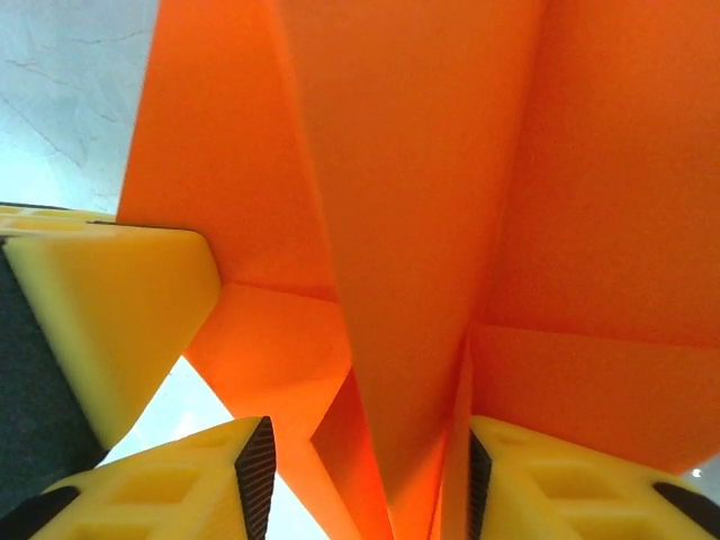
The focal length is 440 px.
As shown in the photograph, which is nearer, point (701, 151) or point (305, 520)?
point (701, 151)

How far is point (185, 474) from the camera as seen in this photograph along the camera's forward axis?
0.071 m

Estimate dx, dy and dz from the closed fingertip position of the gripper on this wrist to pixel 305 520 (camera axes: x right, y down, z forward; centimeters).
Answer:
(-1.8, 4.6, 5.1)

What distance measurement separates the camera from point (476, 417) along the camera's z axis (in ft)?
0.278

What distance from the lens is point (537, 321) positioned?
8.7 centimetres

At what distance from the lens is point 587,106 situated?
3.01 inches

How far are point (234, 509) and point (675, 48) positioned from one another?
0.101m

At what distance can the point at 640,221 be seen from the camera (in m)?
0.076

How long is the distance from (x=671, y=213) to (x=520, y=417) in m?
0.045

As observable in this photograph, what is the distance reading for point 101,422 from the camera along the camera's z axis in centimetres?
6.7

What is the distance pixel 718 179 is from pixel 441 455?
7.2 centimetres

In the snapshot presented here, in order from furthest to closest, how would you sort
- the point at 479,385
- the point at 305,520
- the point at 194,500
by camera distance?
1. the point at 305,520
2. the point at 479,385
3. the point at 194,500

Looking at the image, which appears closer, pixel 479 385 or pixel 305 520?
pixel 479 385

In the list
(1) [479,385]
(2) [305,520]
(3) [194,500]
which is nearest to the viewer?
(3) [194,500]

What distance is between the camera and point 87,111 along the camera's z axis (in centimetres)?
15.3

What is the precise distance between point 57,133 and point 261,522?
0.159 metres

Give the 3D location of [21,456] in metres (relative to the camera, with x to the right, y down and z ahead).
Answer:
(-0.047, 0.026, 0.062)

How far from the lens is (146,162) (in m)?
0.091

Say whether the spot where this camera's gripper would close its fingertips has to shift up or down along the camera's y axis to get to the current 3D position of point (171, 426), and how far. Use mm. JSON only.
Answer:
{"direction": "down", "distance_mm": 26}

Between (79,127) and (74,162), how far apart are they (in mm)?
14

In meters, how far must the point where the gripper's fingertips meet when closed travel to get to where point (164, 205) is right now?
0.064

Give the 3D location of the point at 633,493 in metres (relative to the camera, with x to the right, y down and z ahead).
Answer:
(0.039, 0.031, 0.060)

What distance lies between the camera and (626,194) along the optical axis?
0.077m

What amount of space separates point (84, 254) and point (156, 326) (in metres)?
0.018

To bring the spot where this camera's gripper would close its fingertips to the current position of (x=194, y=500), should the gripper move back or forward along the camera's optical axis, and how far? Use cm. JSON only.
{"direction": "back", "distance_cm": 3.2}

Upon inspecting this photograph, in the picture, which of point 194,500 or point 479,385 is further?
point 479,385

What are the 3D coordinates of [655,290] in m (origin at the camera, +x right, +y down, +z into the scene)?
(0.053, 0.003, 0.077)
